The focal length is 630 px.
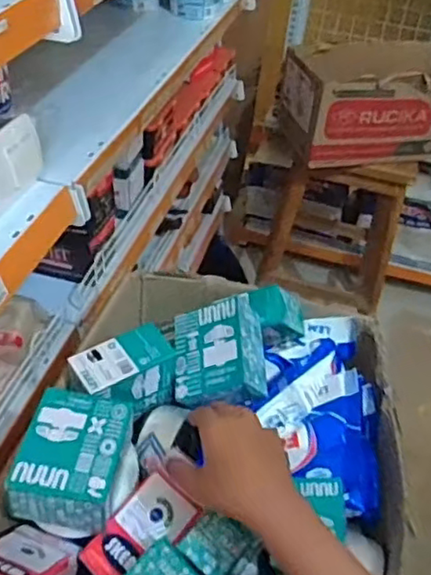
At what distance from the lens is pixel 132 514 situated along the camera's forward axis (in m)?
0.57

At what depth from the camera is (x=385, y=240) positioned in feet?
5.83

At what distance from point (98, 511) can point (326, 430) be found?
0.870 feet

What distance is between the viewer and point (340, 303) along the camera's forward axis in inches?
74.68

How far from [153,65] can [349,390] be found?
637mm

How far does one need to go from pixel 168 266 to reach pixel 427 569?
40.17 inches

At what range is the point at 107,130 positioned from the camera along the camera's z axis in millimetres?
830

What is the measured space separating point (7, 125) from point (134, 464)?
0.37 metres

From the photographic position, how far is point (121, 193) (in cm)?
103.2

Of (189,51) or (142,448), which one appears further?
(189,51)

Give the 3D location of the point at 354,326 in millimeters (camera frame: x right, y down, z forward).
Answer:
(170, 46, 774)

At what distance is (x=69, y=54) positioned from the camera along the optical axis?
3.325 feet

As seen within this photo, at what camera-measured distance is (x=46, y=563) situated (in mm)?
540

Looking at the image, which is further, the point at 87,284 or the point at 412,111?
the point at 412,111

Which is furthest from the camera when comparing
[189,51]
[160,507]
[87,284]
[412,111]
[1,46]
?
[412,111]

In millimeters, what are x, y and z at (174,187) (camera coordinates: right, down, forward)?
(-81, -199, 1229)

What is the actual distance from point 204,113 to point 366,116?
1.285 ft

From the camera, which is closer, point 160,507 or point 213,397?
point 160,507

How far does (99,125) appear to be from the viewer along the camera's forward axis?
32.53 inches

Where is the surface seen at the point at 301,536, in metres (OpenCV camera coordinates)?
(0.057, 0.165, 0.435)

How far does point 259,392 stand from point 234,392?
0.086 ft

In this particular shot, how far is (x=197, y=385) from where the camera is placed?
673 mm

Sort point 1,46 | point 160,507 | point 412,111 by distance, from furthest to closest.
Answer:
1. point 412,111
2. point 160,507
3. point 1,46
